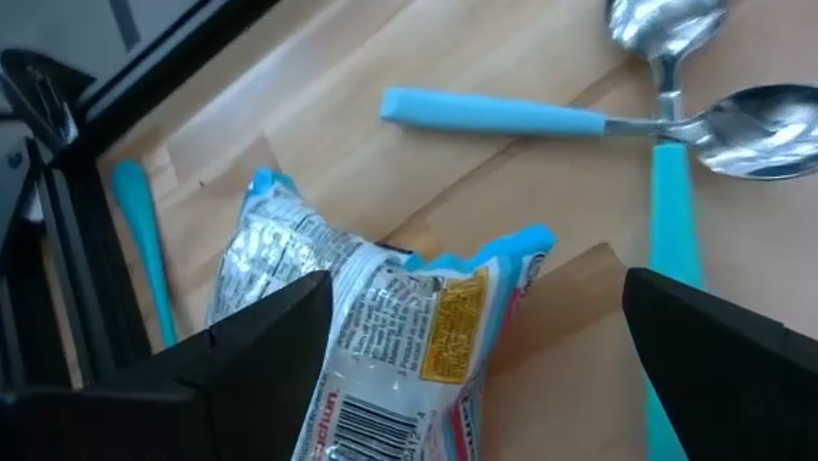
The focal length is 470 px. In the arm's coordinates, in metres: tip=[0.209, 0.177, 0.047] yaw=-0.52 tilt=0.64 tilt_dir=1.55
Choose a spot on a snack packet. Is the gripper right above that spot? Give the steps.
Snack packet: at (421, 312)
Going straight down, the gripper lands at: (501, 291)
Gap right in the picture: about -0.020 m
Gap up in the picture: about -0.006 m
Picture right, in the arm's axes = (cos(yaw), sin(yaw)) = (cos(-0.52), sin(-0.52)) = (0.868, -0.497)
Picture up, in the arm's axes = (-sin(yaw), cos(yaw)) = (0.497, 0.868)
Move = gap right * picture right + gap up * picture up = -0.020 * (0.868, -0.497) + (-0.006) * (0.497, 0.868) = (-0.020, 0.005) m
Target = tip + move = (0.209, 0.177) + (-0.020, 0.005) = (0.189, 0.182) m
Distance to move = sqrt((-0.020)^2 + 0.005^2) = 0.021 m
Lined up (within 0.02 m)? 0.021 >= 0.02, so no
